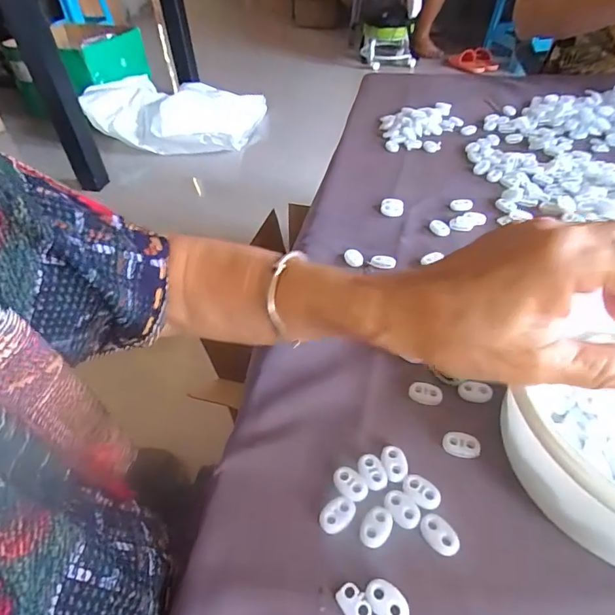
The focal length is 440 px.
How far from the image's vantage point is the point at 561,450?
0.662ft

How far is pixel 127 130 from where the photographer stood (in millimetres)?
1684

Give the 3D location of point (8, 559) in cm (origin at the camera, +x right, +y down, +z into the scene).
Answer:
(-11.6, 9.8, 17.1)

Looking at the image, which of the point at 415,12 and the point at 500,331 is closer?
the point at 500,331

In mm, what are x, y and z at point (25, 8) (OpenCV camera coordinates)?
(-729, -773, 1141)

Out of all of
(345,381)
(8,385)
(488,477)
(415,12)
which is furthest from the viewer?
(415,12)

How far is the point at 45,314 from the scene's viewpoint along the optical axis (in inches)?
8.80

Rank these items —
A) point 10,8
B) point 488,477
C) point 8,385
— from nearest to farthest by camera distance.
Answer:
point 8,385 → point 488,477 → point 10,8

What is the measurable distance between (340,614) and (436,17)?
254.7 centimetres

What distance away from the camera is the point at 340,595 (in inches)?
8.98

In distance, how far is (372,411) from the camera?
0.300 meters

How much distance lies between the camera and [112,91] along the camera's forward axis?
1721 mm

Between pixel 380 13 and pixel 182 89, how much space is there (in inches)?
40.32

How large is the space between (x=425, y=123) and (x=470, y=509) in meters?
0.508

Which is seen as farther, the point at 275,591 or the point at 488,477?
the point at 488,477

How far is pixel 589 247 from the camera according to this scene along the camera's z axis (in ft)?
0.548

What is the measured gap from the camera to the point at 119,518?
0.794 ft

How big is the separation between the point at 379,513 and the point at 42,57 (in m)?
1.533

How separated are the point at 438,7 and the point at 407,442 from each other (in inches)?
93.89

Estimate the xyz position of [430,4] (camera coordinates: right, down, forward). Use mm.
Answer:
(575, -1413, 2054)

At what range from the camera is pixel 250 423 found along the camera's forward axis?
298 millimetres

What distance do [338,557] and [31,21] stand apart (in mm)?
1494

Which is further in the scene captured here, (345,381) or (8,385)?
(345,381)
